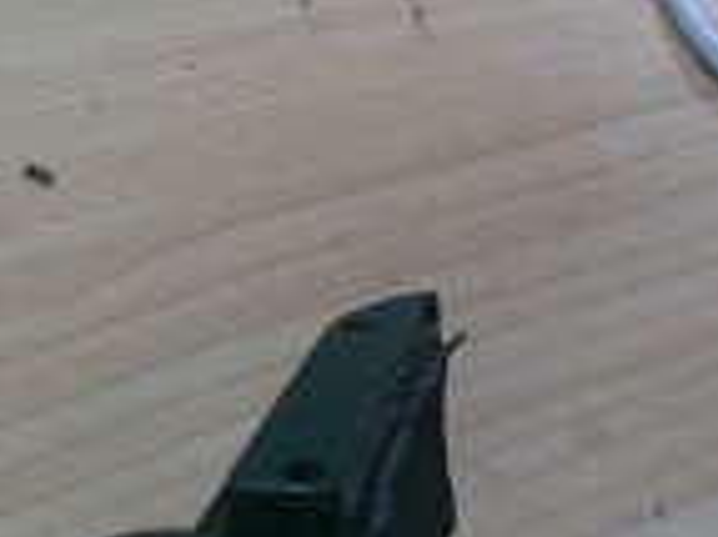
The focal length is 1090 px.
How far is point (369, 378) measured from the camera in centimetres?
8.6

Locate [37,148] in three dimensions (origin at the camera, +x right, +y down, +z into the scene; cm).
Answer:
(-5.6, -2.1, 21.3)

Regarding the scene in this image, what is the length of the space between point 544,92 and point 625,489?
0.084 metres

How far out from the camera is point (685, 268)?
0.578ft

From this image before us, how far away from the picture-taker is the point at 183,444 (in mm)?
169

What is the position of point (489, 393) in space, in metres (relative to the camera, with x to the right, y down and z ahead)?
(0.020, 0.019, 0.167)

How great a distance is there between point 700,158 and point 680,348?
0.138 ft

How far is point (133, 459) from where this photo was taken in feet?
0.554

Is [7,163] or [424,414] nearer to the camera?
[424,414]

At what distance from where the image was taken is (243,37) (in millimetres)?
225

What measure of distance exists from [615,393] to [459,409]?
0.024 metres

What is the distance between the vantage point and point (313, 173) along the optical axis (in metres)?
0.200

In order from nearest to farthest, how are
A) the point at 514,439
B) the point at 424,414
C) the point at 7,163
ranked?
the point at 424,414 < the point at 514,439 < the point at 7,163

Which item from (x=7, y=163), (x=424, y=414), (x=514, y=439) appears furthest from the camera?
(x=7, y=163)

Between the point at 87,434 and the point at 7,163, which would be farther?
the point at 7,163

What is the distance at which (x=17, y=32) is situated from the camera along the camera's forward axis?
23.3cm

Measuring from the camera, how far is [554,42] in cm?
21.4

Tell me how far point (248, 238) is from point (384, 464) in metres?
0.116

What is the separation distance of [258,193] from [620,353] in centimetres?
7.1

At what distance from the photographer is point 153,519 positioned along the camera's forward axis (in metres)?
0.162

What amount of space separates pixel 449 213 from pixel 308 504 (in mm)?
123

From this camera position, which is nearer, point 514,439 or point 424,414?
point 424,414

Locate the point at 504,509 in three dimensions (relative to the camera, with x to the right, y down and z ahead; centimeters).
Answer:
(2.1, 3.5, 15.4)
